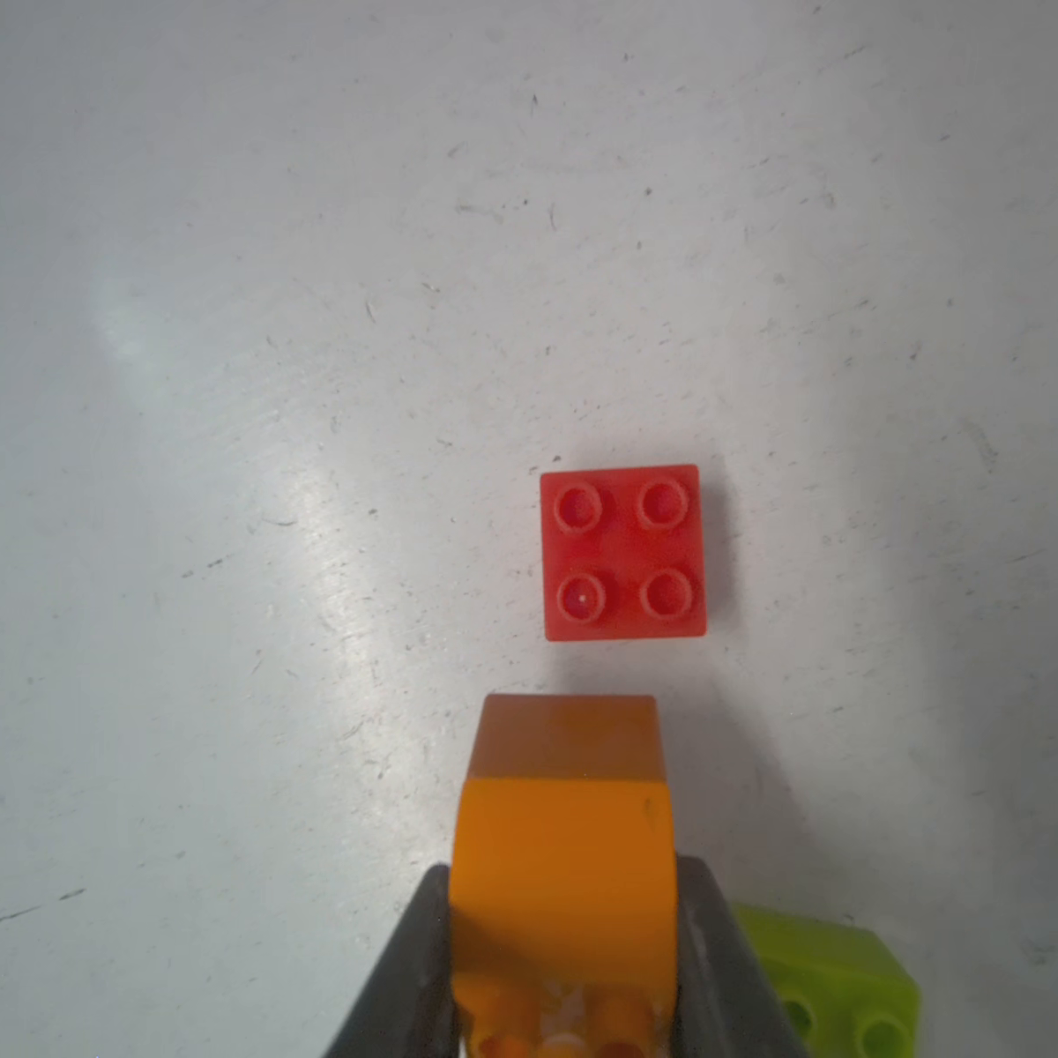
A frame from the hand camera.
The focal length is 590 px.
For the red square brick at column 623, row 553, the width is 3.1 cm.
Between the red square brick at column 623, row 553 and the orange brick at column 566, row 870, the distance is 5.5 cm.
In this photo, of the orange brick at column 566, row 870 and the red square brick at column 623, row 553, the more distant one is the red square brick.
